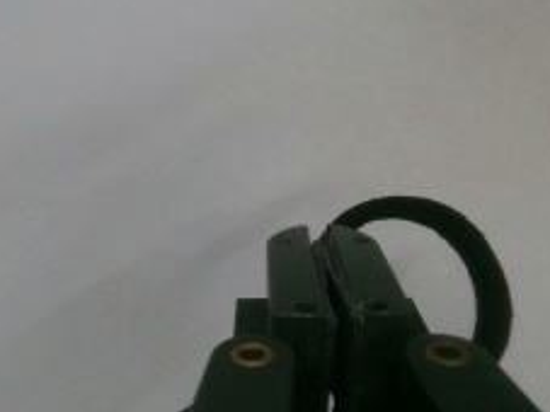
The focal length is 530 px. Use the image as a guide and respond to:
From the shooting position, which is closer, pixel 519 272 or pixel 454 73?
pixel 519 272

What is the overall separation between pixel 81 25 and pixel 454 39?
143mm

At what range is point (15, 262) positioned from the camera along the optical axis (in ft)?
0.50

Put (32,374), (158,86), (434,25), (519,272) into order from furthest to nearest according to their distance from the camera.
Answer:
(434,25) > (158,86) > (519,272) > (32,374)

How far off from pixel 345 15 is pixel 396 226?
93 mm

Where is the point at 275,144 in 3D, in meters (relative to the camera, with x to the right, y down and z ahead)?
(0.000, -0.021, 0.180)

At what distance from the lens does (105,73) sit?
188mm

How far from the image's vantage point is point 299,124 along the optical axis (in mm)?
185

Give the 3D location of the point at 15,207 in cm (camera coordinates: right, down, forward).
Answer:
(-8.0, 0.0, 16.0)

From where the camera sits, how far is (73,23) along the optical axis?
7.83 inches

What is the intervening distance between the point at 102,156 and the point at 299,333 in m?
0.12

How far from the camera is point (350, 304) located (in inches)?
3.12

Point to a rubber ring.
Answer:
[461,267]

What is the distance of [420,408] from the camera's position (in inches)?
2.58

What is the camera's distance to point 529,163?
0.18 meters

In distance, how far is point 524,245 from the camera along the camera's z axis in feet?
0.55

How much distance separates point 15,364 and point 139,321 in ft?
0.11

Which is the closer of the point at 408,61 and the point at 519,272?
the point at 519,272
